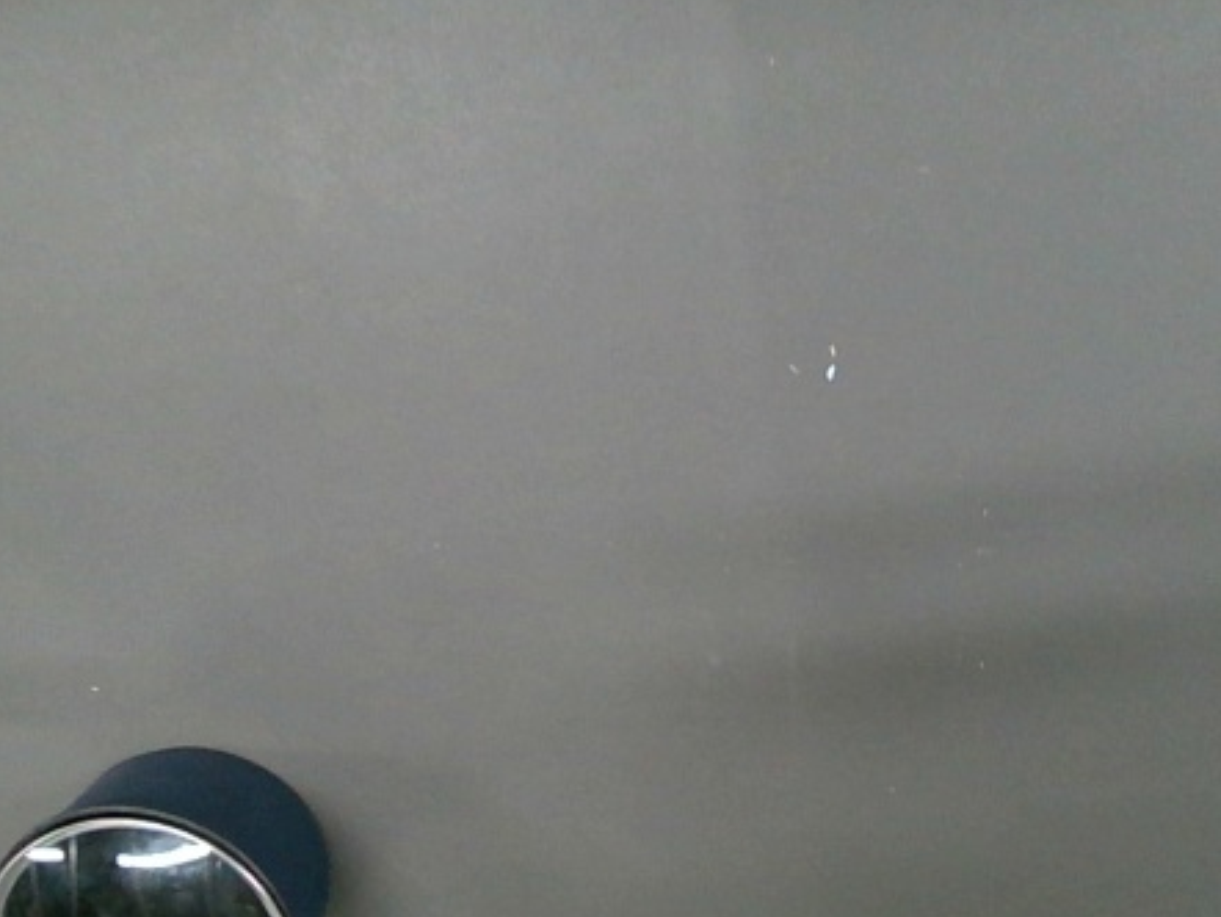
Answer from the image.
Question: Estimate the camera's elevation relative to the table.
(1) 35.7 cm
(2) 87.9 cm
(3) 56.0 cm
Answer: 3

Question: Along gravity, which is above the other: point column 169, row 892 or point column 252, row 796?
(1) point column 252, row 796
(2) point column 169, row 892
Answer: 2

